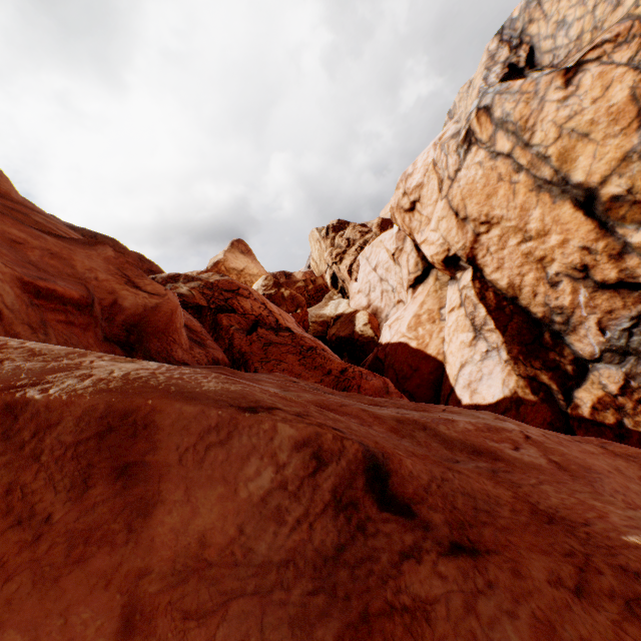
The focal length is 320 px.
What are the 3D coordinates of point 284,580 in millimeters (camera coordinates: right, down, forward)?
(-206, 1509, 1861)

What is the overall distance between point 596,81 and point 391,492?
17052 mm

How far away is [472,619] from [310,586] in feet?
3.47

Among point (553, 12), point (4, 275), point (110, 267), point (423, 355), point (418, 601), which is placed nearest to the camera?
point (418, 601)

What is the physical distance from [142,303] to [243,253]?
54.6 meters

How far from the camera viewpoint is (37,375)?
1.94 m

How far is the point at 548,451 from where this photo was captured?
5.02 meters

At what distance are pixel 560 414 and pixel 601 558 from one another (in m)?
14.0

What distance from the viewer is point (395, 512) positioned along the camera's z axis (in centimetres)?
253

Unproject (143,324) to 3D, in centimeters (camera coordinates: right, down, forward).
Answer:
(-503, 10, 912)

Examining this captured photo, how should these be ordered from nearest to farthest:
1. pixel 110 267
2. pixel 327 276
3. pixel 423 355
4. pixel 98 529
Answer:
pixel 98 529
pixel 110 267
pixel 423 355
pixel 327 276

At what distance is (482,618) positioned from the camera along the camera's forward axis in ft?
6.67

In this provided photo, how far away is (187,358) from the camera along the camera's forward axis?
34.7 ft

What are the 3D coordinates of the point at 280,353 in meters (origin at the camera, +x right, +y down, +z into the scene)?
(-2.13, 1.75, 17.27)

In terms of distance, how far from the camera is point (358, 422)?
4383mm

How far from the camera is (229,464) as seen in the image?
6.30ft

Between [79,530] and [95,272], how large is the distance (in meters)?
9.05

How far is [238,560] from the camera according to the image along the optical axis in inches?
71.1

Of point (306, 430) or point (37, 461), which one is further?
point (306, 430)

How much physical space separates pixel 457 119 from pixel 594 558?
869 inches

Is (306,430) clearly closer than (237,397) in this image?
Yes

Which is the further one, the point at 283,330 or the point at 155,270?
the point at 155,270

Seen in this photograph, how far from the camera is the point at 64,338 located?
6355 mm
